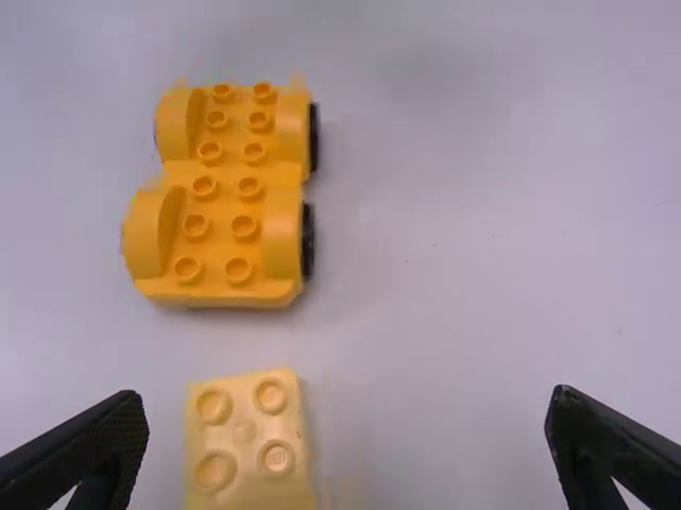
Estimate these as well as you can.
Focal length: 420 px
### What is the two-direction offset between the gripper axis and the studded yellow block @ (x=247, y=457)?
left 1.0 inches, then down 1.0 inches

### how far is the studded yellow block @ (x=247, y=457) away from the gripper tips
1.5 inches

